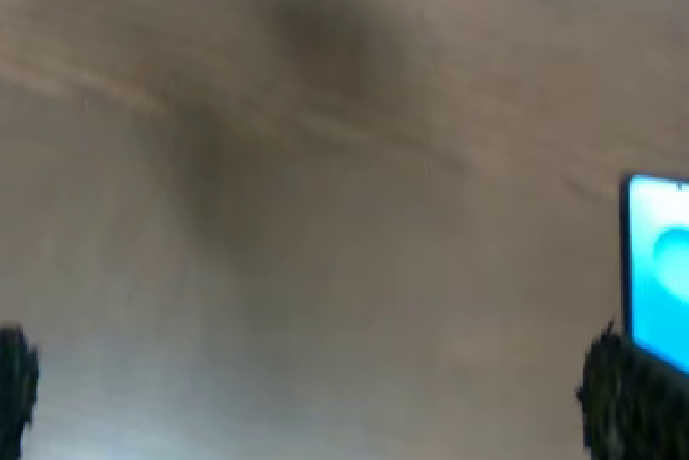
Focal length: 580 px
| fingertip plane to the phone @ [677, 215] | 0.244 meters |
| left/right shift for the phone | Right 0.232 meters |
